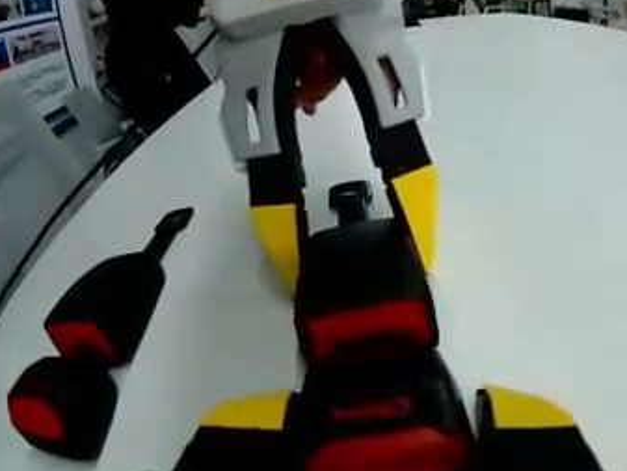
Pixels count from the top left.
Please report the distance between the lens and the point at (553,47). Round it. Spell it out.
fifty-eight centimetres

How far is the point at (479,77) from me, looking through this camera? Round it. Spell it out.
forty-seven centimetres

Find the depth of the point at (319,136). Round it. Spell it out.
thirty-nine centimetres

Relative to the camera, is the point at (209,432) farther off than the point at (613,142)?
nope

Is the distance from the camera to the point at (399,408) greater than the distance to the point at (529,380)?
nope

